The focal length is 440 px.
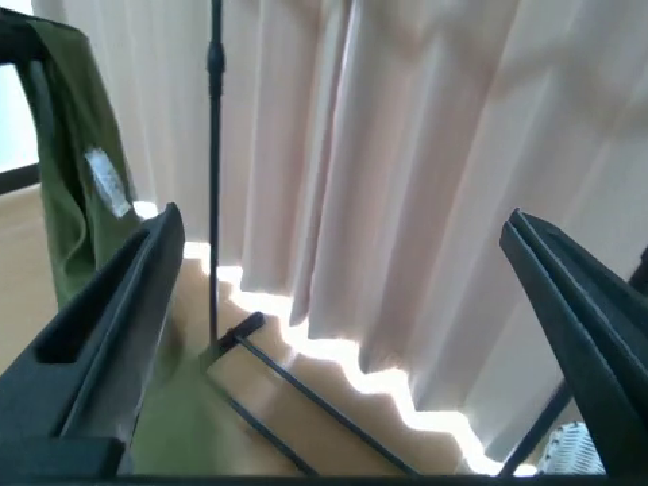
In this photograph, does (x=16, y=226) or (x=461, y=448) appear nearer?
(x=461, y=448)

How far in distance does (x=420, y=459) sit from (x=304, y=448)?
0.273m

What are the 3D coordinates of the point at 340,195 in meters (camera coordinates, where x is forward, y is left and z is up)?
(0.981, -0.037, 0.108)

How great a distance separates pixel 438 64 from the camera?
0.742 m

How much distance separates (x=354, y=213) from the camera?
1.004 m

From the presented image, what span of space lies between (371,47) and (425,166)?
0.784 ft

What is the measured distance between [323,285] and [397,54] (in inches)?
23.79

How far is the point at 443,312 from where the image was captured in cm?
104.0

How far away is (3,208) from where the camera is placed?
159.6cm

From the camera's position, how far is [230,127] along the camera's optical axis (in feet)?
3.614

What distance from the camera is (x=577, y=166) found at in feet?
2.345

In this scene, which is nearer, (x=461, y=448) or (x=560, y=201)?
(x=560, y=201)

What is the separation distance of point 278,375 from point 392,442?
1.087ft

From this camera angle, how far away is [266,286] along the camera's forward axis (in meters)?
1.317

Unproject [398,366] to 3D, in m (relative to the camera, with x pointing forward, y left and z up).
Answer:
(1.201, -0.206, -0.340)

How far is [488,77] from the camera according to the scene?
2.385 feet

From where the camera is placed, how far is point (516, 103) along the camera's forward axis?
0.730 metres

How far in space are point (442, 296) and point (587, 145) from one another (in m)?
0.455

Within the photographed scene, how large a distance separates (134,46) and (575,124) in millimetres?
1004

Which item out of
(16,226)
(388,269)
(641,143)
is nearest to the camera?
(641,143)

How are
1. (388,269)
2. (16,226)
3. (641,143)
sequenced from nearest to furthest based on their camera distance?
1. (641,143)
2. (388,269)
3. (16,226)

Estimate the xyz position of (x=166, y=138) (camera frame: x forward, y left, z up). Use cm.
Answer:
(120.9, 44.2, 29.4)
